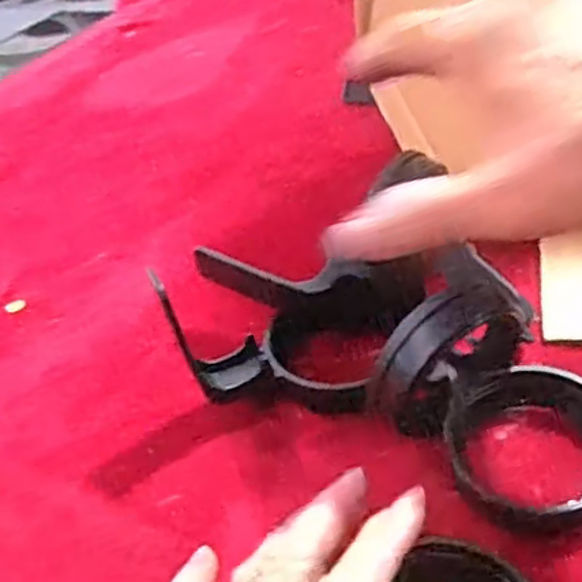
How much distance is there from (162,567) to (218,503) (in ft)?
0.108

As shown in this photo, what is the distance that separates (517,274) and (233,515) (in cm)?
19.9

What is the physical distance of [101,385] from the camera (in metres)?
0.388

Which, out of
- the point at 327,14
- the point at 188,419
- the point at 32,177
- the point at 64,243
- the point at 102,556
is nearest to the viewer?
the point at 102,556

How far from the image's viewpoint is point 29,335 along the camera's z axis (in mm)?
428

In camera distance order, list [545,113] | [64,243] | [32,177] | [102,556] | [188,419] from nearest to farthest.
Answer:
[545,113]
[102,556]
[188,419]
[64,243]
[32,177]

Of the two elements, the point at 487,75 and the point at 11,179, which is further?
the point at 11,179

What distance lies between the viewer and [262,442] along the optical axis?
0.341m

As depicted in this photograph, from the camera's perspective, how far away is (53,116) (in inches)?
24.52

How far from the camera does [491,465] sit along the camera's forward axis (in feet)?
1.054

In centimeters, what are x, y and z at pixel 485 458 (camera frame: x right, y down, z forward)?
(8.2, 7.0, 32.4)

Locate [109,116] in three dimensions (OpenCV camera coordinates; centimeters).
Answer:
(-13.2, -12.7, 61.1)

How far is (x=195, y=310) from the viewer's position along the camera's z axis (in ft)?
1.370

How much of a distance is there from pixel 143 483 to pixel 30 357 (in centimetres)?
11.4

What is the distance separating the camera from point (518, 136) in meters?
0.223

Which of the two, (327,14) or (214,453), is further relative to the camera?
(327,14)

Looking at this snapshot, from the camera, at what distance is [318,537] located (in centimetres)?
25.4

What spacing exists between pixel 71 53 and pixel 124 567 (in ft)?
1.704

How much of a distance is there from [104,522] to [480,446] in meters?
0.159

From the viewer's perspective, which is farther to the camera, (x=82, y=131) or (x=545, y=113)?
(x=82, y=131)

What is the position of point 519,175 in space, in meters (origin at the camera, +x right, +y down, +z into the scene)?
(0.063, -0.032, 0.219)

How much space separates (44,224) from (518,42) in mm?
357

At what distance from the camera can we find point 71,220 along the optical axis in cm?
50.8
